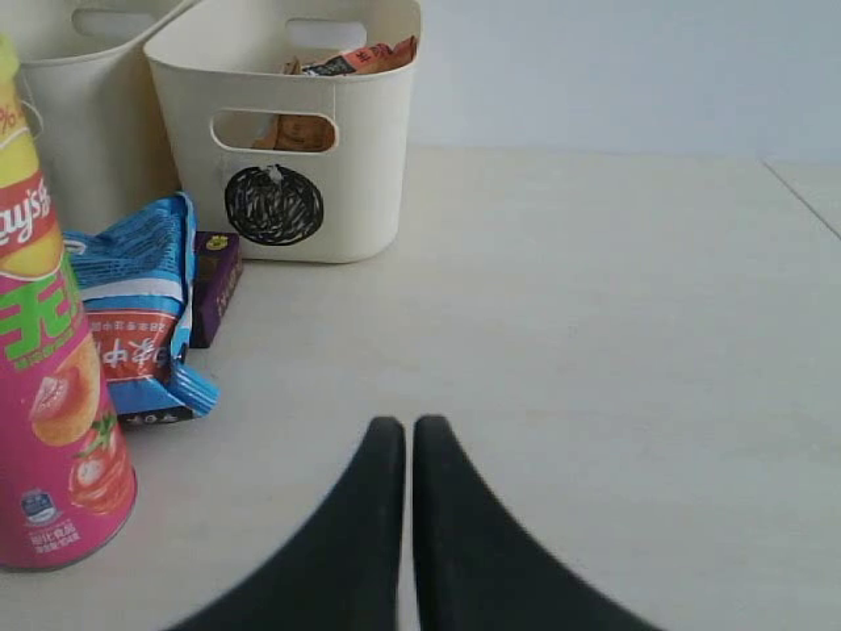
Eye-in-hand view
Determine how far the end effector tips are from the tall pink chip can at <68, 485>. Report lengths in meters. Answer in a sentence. The distance from the fingertips to the tall pink chip can at <68, 485> is 0.194 meters.
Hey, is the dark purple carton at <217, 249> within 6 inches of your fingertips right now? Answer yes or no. No.
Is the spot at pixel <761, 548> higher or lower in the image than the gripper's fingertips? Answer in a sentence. In the image, the spot at pixel <761, 548> appears lower than the gripper's fingertips.
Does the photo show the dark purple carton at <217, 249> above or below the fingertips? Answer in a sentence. The dark purple carton at <217, 249> appears above the fingertips in the photo.
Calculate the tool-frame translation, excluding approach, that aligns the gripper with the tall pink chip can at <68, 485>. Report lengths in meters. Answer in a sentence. To line the gripper up with the tall pink chip can at <68, 485> in its own frame, it should move 0.133 meters left and 0.088 meters down.
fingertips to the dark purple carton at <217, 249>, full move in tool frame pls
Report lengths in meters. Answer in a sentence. The TCP reaches the dark purple carton at <217, 249> after a tool-frame translation of 0.129 meters left, 0.054 meters down and 0.313 meters forward.
